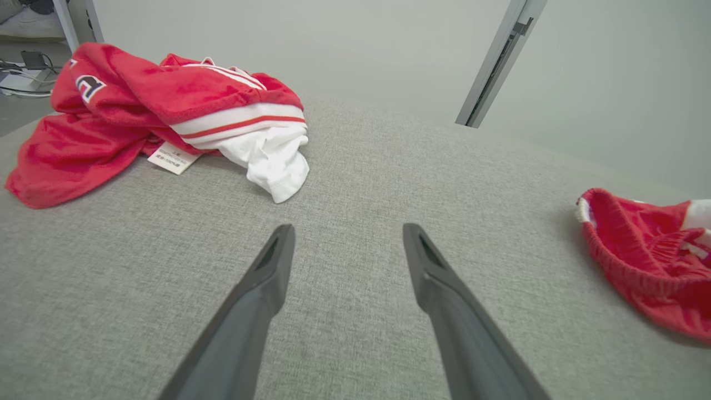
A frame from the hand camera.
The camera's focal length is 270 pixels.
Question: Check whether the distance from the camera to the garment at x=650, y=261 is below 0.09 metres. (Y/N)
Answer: N.

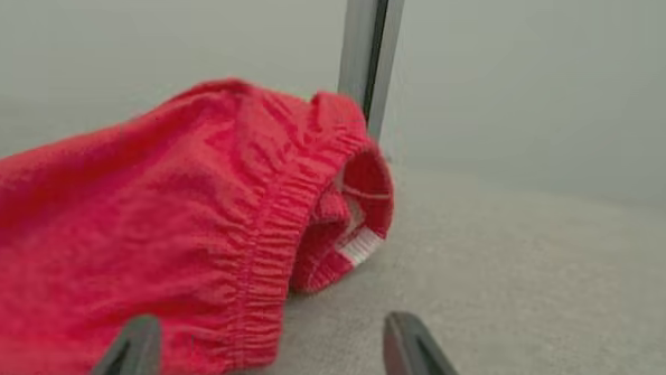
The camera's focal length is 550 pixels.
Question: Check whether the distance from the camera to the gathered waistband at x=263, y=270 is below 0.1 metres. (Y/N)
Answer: N.

